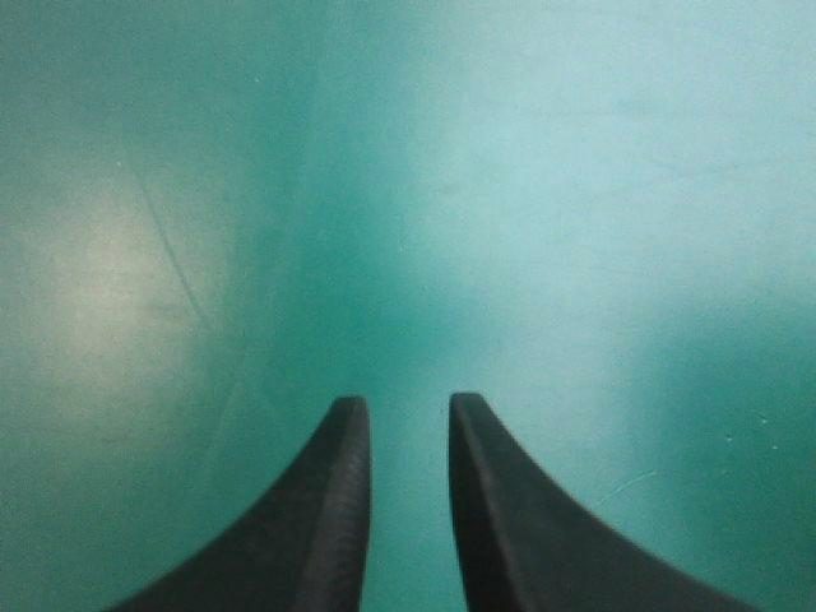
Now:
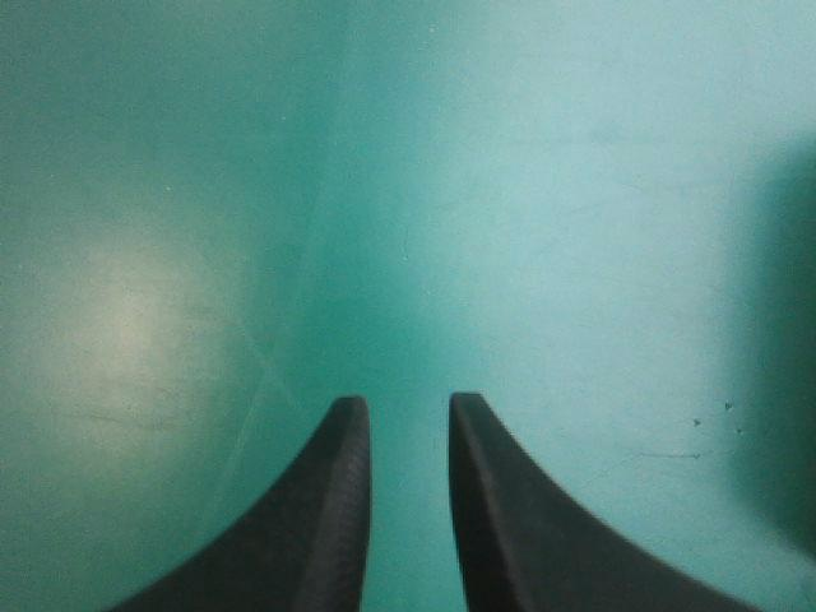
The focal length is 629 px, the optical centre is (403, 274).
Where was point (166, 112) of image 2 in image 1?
[115, 72]
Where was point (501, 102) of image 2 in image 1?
[516, 64]
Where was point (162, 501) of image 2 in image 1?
[124, 521]
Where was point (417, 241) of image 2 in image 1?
[414, 230]
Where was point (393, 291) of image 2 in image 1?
[386, 287]
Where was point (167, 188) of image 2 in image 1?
[119, 164]
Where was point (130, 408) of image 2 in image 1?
[84, 418]
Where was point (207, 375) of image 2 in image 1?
[171, 382]
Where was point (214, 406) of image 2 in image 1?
[181, 416]
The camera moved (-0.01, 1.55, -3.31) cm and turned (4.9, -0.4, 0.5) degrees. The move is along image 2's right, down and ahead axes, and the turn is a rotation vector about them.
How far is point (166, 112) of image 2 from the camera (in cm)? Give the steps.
In image 1: (115, 72)
Lens distortion: small
Corrected for the turn = (115, 72) rotated by (-4.9, 0.4, -0.5) degrees = (125, 133)
Disparity in x = 125 - 166 = -41 px
Pixels from centre = 125 - 403 = -278 px
Depth = (focal length × move right - pixels from centre × move ahead) / disparity = (629 × (-0.01) - (-278) × (-3.31)) / (-41) = (-6.29 - 920.18) / (-41) = -926.47 / (-41) = 22.6 cm
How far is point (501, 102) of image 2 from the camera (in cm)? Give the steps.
In image 1: (516, 64)
Lens distortion: small
Corrected for the turn = (516, 64) rotated by (-4.9, 0.4, -0.5) degrees = (516, 121)
Disparity in y = 121 - 102 = 19 px
Pixels from centre = 121 - 274 = -153 px
Depth = (focal length × move down - pixels from centre × move ahead) / disparity = (629 × 1.55 - (-153) × (-3.31)) / 19 = (974.95 - 506.43) / 19 = 468.52 / 19 = 24.7 cm
